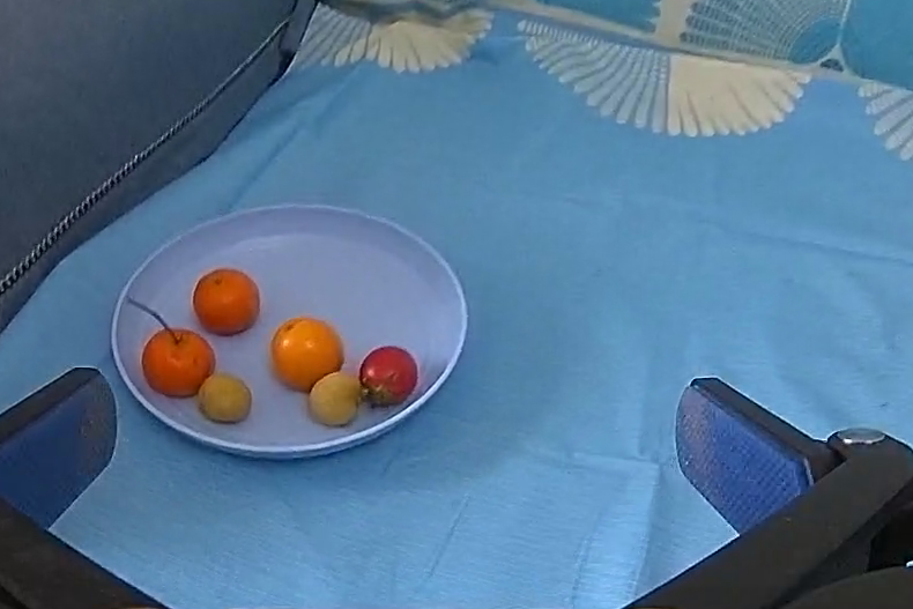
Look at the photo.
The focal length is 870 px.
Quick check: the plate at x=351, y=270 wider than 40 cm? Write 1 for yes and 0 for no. 0
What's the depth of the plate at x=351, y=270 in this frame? 528 mm
